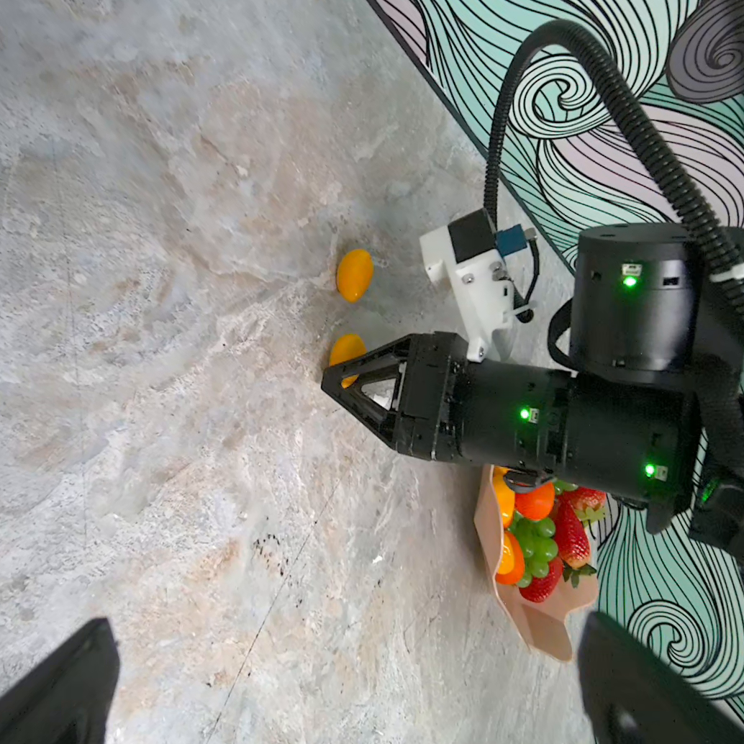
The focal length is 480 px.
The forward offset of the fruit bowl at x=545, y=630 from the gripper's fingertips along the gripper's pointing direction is 23.5 centimeters.
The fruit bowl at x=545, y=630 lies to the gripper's right.
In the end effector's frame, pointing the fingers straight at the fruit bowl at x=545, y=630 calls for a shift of 18.4 centimeters to the right and 33.1 centimeters down.
